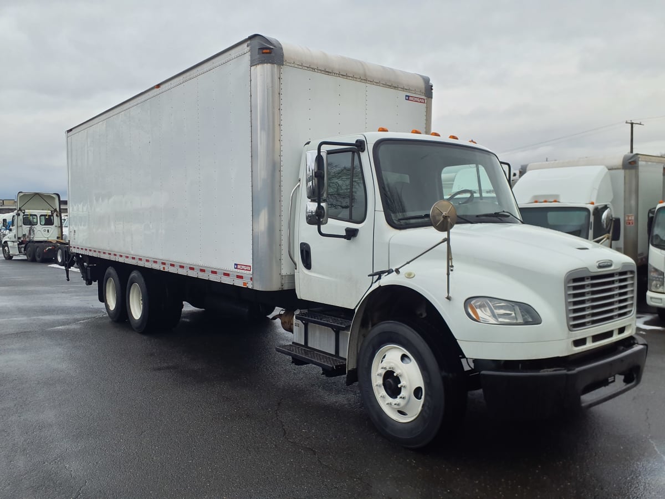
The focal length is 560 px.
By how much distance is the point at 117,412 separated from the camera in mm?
5516

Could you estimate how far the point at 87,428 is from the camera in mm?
5090

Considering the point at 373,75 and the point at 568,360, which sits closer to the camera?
the point at 568,360

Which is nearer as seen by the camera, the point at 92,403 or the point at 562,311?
the point at 562,311

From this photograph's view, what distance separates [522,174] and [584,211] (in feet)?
10.2

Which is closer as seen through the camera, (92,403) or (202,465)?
(202,465)

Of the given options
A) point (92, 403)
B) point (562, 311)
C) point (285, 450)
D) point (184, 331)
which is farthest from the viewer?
point (184, 331)

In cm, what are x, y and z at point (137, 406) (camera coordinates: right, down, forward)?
(-198, 159, 567)

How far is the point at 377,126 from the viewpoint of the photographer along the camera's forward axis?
21.6ft

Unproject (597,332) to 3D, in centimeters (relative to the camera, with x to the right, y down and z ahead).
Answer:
(192, 61, 406)

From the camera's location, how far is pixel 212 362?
7438 millimetres

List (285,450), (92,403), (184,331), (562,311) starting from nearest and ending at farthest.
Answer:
(562,311)
(285,450)
(92,403)
(184,331)

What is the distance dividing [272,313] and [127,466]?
21.3 ft

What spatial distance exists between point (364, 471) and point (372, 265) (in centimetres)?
169

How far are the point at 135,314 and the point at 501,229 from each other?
6754 mm

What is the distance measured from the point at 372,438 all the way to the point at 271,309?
402 centimetres

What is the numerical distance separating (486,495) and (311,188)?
9.26 feet

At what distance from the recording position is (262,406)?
5.66m

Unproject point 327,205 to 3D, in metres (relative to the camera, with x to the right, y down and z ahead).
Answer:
(-0.05, -0.41, 5.23)

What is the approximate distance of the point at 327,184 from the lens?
524cm

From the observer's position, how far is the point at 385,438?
186 inches

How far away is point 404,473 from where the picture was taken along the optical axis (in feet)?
13.5

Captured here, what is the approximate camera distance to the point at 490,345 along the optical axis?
12.6 ft
